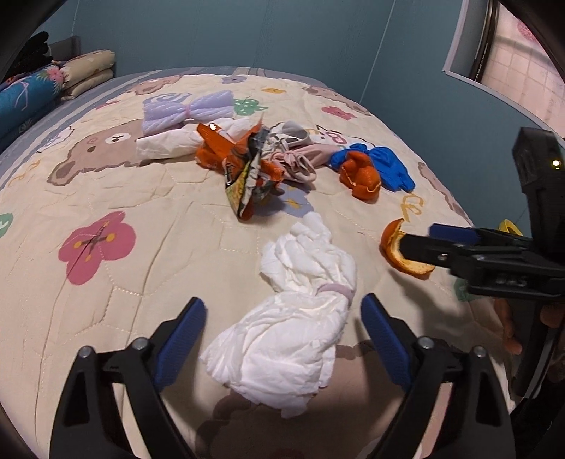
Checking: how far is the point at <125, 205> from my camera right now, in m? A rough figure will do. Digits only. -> 0.16
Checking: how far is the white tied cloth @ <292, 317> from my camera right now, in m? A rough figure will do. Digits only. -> 0.10
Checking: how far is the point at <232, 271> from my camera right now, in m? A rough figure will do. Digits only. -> 0.14
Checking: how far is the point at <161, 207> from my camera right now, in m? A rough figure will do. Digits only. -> 0.17
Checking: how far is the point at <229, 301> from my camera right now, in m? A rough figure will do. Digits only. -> 0.13
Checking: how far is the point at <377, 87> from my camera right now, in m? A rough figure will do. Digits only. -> 1.14
